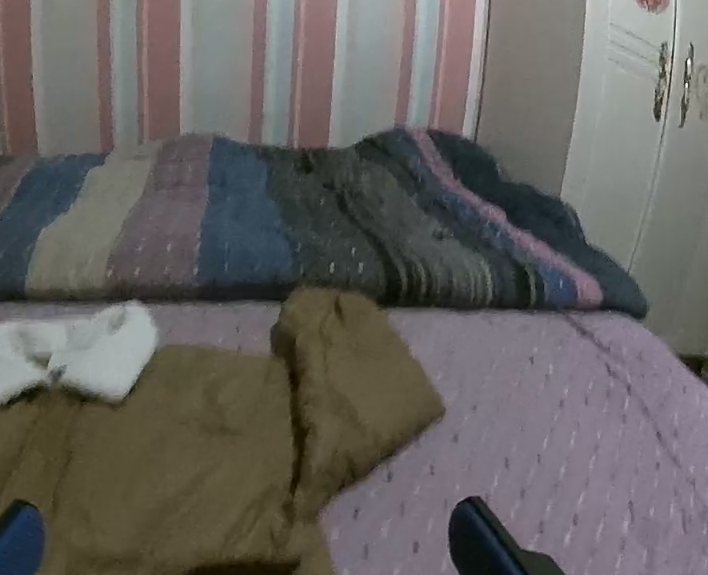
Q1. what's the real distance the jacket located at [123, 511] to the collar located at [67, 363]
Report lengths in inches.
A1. about 10.3 inches

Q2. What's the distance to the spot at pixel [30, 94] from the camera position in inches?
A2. about 54.1 inches

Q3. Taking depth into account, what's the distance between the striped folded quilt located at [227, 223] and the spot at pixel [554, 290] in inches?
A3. about 26.0 inches

